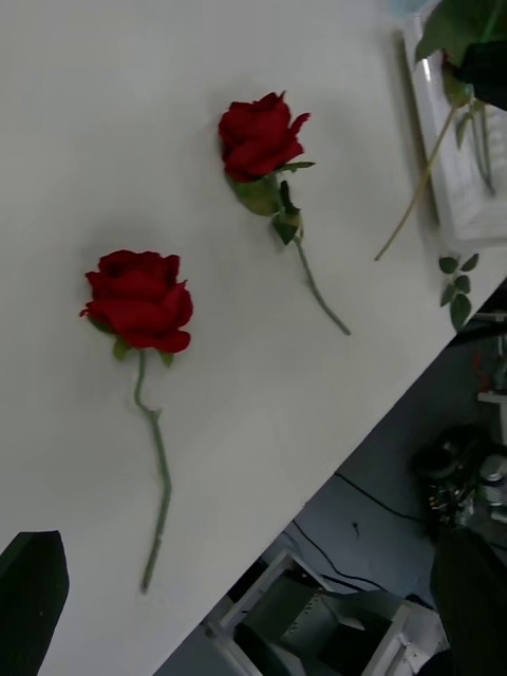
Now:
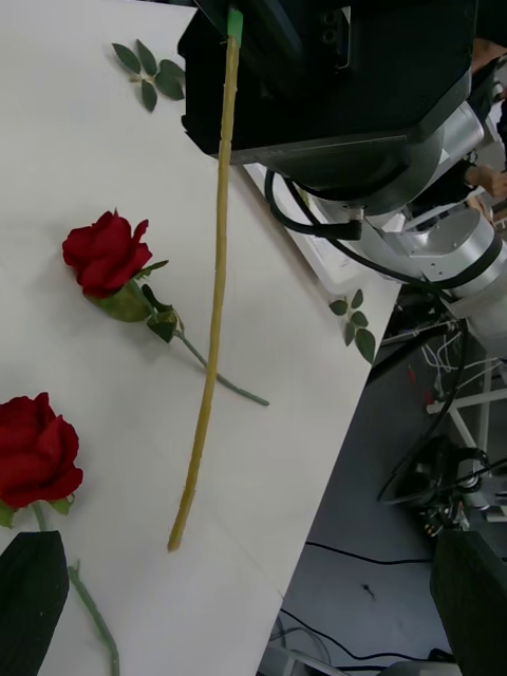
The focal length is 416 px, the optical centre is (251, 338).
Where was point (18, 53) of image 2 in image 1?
out of view
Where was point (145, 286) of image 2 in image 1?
[284, 183]
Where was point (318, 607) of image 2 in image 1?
[307, 524]
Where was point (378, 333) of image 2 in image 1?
[476, 304]
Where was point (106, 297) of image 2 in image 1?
[244, 182]
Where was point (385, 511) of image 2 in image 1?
[398, 470]
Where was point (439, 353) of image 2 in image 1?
out of view
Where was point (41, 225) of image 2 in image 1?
[204, 89]
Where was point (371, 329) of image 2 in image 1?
[471, 297]
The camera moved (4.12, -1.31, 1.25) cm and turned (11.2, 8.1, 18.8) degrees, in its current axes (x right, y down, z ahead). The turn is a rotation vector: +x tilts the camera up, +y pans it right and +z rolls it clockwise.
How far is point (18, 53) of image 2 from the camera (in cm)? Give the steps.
Match in image 1: out of view, so can't triangulate
Depth ≈ 44.0 cm
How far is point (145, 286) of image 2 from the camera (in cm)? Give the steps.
Match in image 1: (284, 183)
Lens distortion: small
Corrected for the turn = (284, 183) rotated by (-11.2, -8.1, -18.8) degrees = (189, 276)
Parallax in x = 189 - 145 = 44 px
Pixels from centre = 189 - 251 = -62 px
Depth = (focal length · move right - pixels from centre · move ahead) / parallax = (416 · 4.12 - (-62) · 1.25) / 44 = (1713.92 - (-77.5)) / 44 = 1791.42 / 44 = 40.7 cm
